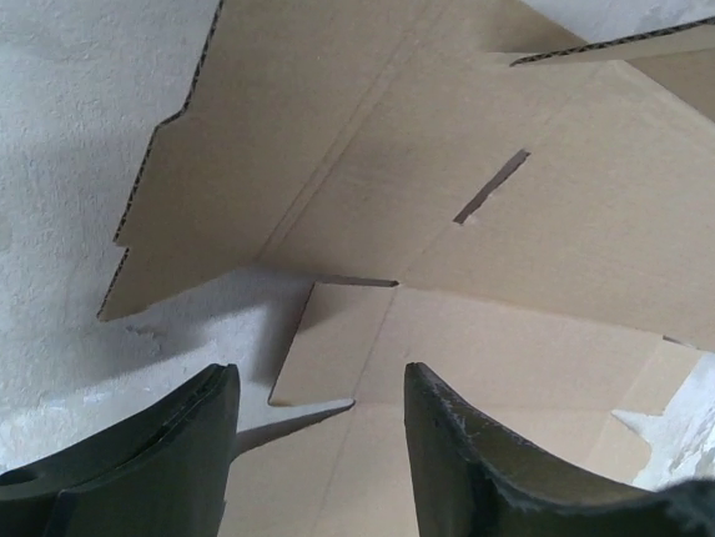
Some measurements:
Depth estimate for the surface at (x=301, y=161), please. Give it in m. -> 0.143
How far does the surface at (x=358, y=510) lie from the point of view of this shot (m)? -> 0.217
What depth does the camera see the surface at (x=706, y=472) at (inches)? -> 15.7
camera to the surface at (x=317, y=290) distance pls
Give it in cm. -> 17.0
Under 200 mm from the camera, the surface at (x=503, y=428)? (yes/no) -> Yes
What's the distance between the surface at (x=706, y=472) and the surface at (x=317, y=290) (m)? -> 0.385
